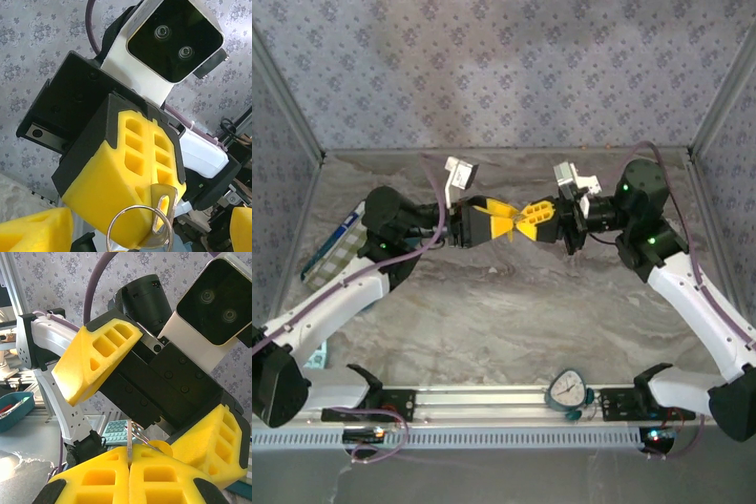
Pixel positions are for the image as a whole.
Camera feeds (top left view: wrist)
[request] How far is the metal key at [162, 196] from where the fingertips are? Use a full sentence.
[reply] Measured at the fingertips, my distance to the metal key at [162, 196] is 1.0 centimeters.
